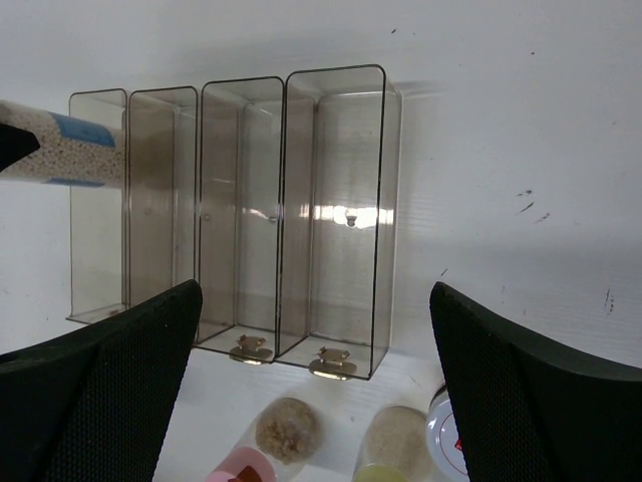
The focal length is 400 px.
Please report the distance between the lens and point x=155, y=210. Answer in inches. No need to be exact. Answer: ~17 in.
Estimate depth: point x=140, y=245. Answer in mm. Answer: ~438 mm.
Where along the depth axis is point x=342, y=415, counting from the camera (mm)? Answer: ~365 mm.
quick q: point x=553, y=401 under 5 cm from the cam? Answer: No.
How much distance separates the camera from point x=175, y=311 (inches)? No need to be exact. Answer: ~5 in.
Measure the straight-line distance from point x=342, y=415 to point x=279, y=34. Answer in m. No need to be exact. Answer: ~0.36 m.
